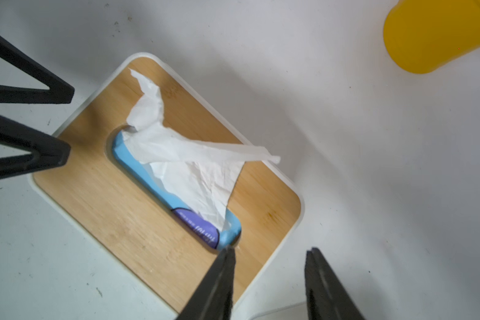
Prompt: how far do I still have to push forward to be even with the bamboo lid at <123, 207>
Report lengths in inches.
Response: 1.8 in.

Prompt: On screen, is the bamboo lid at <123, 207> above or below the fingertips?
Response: Above.

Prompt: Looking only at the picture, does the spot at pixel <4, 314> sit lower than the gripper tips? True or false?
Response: True.

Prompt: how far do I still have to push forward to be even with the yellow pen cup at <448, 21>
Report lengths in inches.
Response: 6.8 in.

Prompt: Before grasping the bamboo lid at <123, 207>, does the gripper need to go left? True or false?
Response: True.

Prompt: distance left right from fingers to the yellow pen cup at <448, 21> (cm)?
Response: 17.9 cm right.

